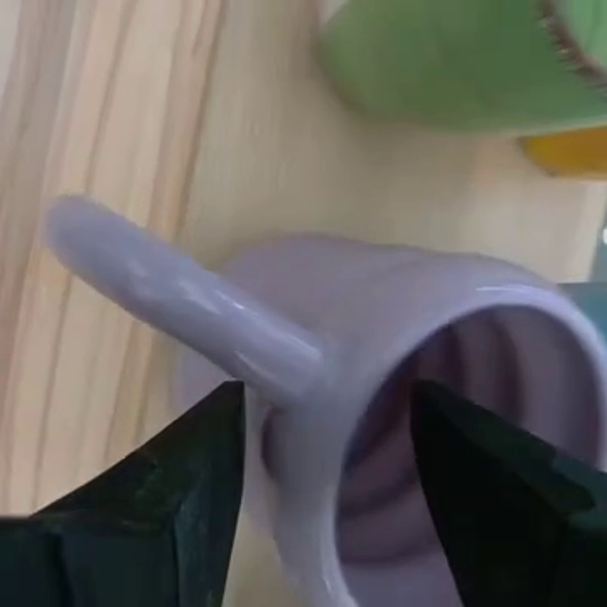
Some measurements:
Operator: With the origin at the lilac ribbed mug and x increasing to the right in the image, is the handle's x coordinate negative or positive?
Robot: negative
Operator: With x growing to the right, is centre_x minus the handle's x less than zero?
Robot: no
